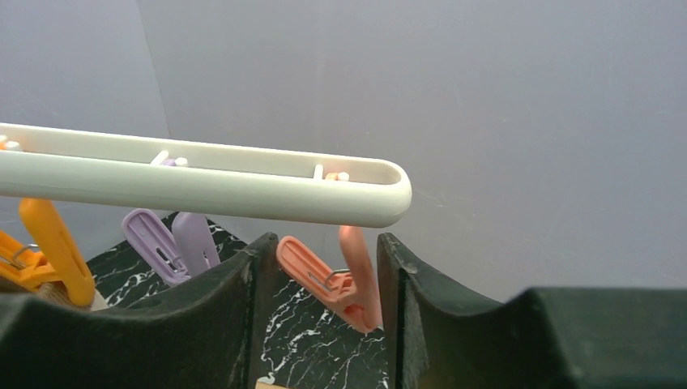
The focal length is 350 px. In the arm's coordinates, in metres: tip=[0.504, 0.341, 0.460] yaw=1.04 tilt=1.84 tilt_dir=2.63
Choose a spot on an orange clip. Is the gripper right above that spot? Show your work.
Orange clip: pixel (344, 289)
Spot straight below the gripper: (325, 239)
Gap right in the image ≈ 0.010 m
Gap up in the image ≈ -0.008 m
Image right, in the arm's axes = (cos(yaw), sin(yaw)) = (cos(1.04), sin(1.04)) = (0.506, 0.862)
Image up, in the arm's axes = (-sin(yaw), cos(yaw)) = (-0.862, 0.506)
Move = gap right × image right + gap up × image up = 0.010 × (0.506, 0.862) + (-0.008) × (-0.862, 0.506) = (0.012, 0.005) m
Target = tip + move = (0.504, 0.341) + (0.012, 0.005) = (0.516, 0.346) m
Length of the move = √(0.012² + 0.005²) = 0.013 m
Lined up (within 0.02 m)? 0.013 < 0.02, so yes
